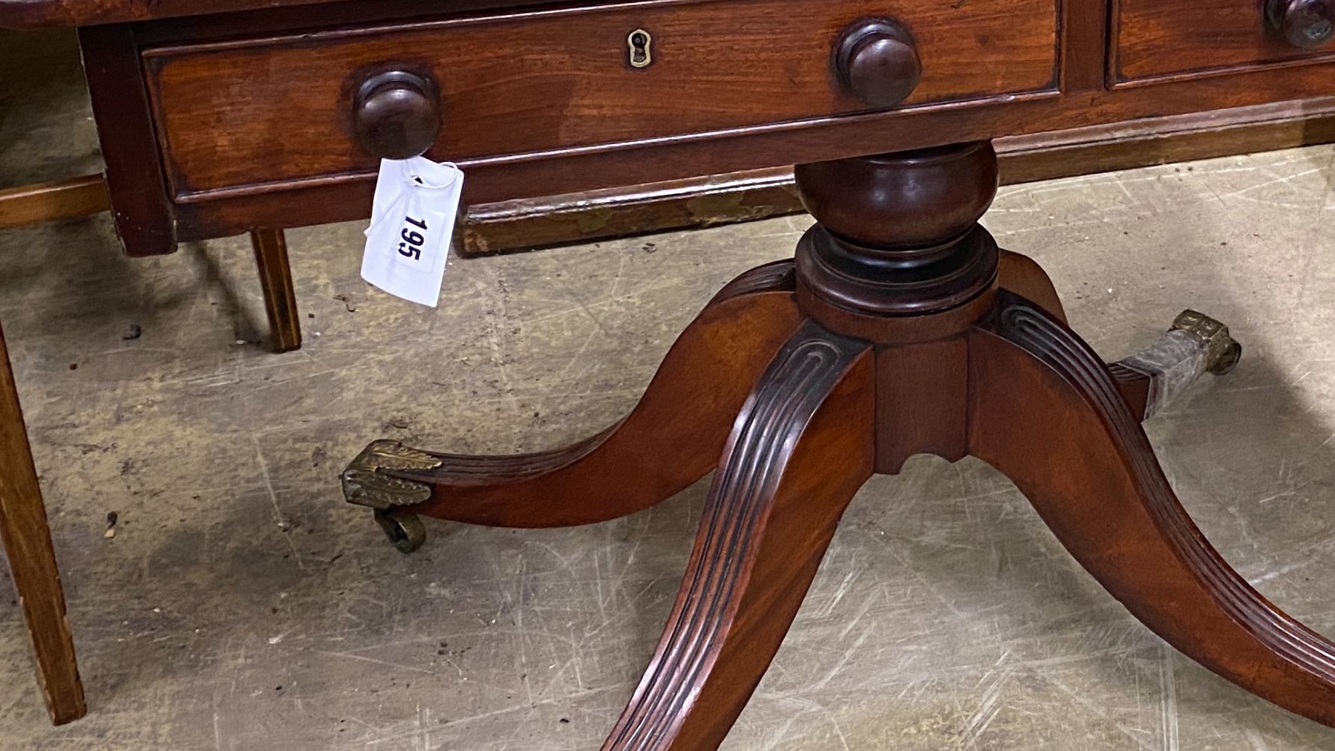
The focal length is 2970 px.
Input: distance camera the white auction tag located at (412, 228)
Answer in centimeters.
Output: 138.4 centimeters
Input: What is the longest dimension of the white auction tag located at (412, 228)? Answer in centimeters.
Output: 6.6 centimeters
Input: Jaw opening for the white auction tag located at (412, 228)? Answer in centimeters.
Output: 3.9 centimeters
